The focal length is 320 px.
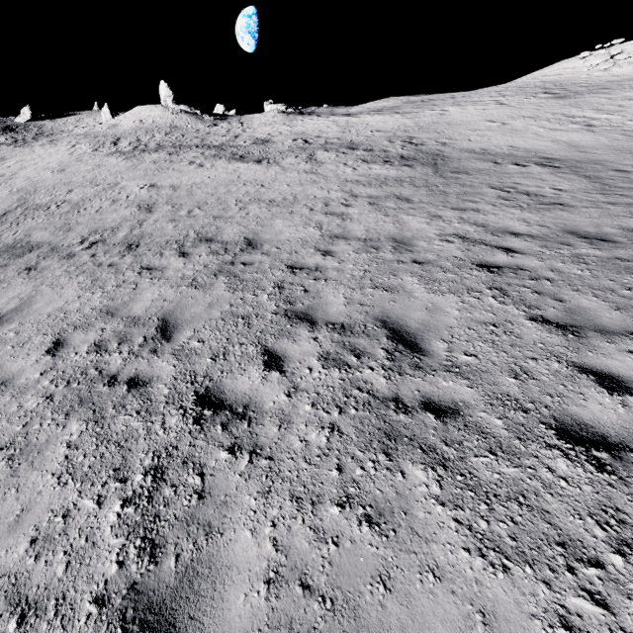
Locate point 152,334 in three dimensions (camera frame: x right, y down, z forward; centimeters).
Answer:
(-290, 32, 561)

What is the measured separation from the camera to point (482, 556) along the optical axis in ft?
7.82

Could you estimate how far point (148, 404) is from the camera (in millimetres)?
4180

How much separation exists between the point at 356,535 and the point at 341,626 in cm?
57

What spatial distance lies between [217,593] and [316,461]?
127 cm

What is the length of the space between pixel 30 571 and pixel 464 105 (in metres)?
38.2

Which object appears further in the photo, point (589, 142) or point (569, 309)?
point (589, 142)

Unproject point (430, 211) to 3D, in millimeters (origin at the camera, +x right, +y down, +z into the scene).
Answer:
(3559, -3281, 9859)

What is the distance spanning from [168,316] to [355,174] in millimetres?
11776

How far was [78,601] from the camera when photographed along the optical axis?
243cm

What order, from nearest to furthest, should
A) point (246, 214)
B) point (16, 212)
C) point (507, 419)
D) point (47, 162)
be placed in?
point (507, 419) < point (246, 214) < point (16, 212) < point (47, 162)

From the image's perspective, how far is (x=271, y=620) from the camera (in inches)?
87.0

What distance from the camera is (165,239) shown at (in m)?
10.3

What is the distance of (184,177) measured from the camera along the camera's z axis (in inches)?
691

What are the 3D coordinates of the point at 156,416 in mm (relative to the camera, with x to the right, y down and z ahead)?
(-2003, 1259, 3969)

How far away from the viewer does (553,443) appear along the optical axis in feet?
10.1

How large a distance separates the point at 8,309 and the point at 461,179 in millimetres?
14865

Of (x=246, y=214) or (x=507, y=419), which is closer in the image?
(x=507, y=419)

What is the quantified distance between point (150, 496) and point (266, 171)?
16.7 metres

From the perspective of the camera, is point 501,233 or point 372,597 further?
point 501,233

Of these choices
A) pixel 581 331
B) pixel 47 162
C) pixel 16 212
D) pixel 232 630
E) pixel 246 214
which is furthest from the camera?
pixel 47 162

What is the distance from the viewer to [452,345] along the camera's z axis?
14.7ft

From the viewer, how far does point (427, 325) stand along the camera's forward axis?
494cm
